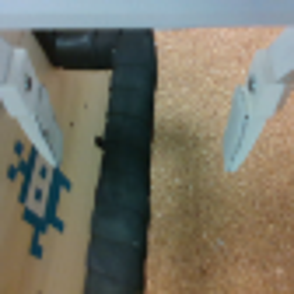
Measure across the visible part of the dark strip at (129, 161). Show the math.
True size ≈ 2.4 cm
Opposite edges: (104, 159), (150, 164)
Size in the image = √((150 − 104)² + (164 − 159)²) = 46 px
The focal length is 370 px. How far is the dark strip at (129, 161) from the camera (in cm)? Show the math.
Depth = focal length × true size / size in the image = 370 × 2.4 / 46 = 19.3 cm
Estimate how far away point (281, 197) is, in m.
0.310
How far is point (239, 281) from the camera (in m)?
0.286
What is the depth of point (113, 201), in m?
0.182
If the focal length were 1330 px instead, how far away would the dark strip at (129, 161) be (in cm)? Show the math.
Depth = focal length × true size / size in the image = 1330 × 2.4 / 46 = 69.4 cm
